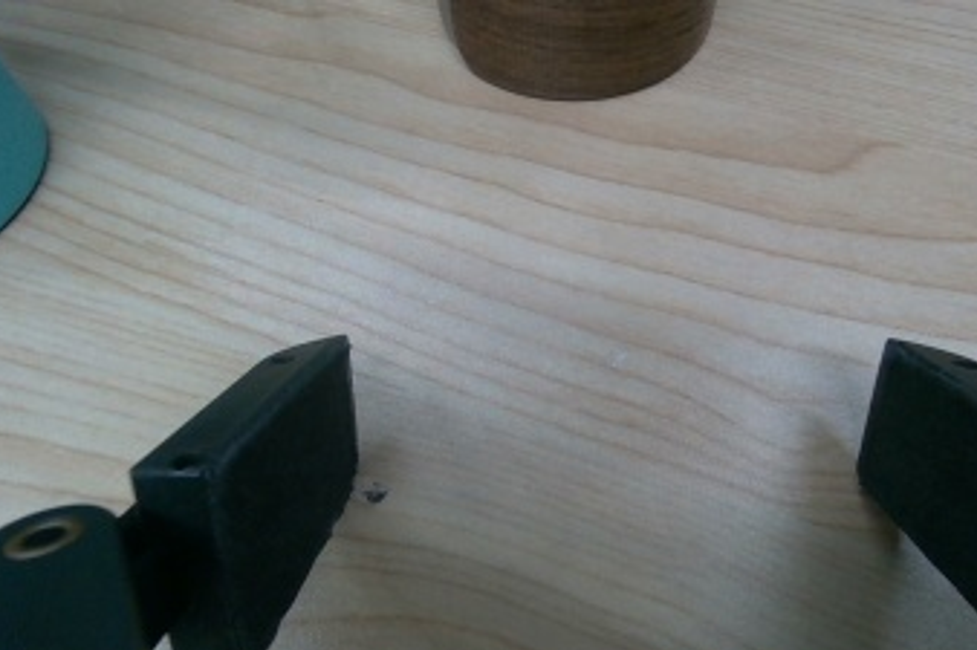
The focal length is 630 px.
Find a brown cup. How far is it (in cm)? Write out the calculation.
Pixel: (553, 50)
Opposite edges: (461, 50), (695, 50)
Size in the image = 695 - 461 = 234 px
True size ~ 5.2 cm
Depth = focal length * true size / size in the image = 630 * 5.2 / 234 = 14.0 cm
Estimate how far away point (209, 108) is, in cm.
14.0
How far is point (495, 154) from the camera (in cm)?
13.3
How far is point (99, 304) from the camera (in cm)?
11.6
